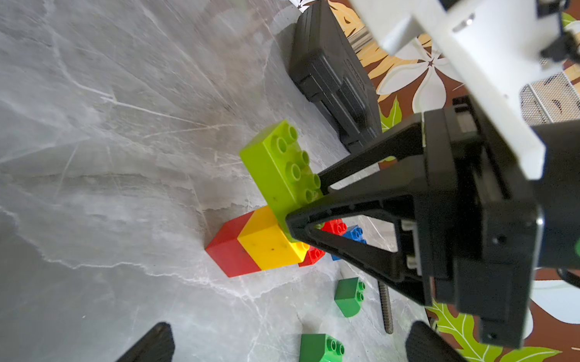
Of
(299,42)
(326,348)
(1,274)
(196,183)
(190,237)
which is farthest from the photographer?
(299,42)

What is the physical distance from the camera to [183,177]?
0.208m

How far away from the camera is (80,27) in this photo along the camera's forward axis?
0.182 meters

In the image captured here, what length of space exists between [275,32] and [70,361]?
446 mm

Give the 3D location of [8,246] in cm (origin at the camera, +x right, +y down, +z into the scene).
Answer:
(-13.3, 2.9, 12.1)

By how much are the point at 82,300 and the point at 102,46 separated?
6.37 inches

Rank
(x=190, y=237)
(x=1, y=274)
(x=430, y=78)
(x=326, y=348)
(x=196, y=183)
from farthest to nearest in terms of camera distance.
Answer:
(x=430, y=78) > (x=326, y=348) > (x=196, y=183) > (x=190, y=237) > (x=1, y=274)

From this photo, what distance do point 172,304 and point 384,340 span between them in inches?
14.09

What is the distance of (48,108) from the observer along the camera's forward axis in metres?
0.152

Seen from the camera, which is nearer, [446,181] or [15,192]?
[446,181]

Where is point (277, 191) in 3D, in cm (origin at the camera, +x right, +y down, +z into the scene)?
(-0.7, 0.6, 14.6)

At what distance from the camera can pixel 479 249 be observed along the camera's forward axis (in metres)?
0.085

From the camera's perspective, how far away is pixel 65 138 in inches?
6.03

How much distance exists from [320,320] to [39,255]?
9.96 inches

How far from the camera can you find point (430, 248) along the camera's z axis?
97 mm

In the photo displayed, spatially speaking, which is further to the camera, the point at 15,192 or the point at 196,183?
the point at 196,183

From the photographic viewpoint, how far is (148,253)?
168 mm

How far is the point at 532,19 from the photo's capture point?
0.088 m

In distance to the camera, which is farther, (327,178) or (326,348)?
(326,348)

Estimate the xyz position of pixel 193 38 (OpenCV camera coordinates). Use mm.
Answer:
(-99, -136, 270)

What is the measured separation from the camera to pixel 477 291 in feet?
0.292

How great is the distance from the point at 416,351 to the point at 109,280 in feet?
0.522

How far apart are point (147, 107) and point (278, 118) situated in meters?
0.180
